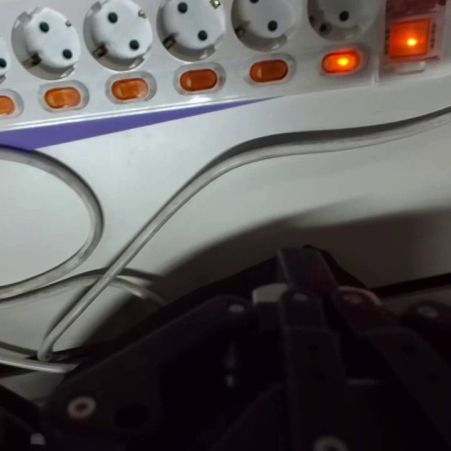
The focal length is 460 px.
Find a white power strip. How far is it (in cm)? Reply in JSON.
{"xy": [164, 81], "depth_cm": 26.9}
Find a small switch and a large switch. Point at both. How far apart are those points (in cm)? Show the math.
Small switch: pixel (341, 61), depth: about 26.4 cm
Large switch: pixel (408, 41), depth: about 26.0 cm
Difference in the image plane: about 3.8 cm
Depth difference = 26.4 - 26.0 = 0.4 cm
Distance = sqrt(difference in the image plane^2 + depth difference^2) = sqrt(3.8^2 + 0.4^2) = 3.8 cm
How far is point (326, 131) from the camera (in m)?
0.318
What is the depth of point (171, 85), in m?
0.270
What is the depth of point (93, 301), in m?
0.389
